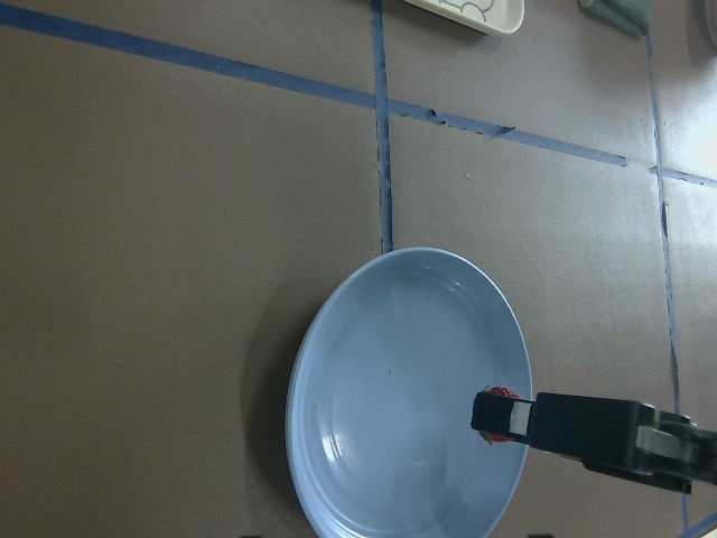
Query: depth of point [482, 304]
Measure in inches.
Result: 15.0in.
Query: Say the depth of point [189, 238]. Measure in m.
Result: 0.274m.
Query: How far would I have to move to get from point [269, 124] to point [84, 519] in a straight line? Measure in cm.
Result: 22.3cm.
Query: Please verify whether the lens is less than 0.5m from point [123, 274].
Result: Yep.
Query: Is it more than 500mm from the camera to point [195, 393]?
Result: Nope.
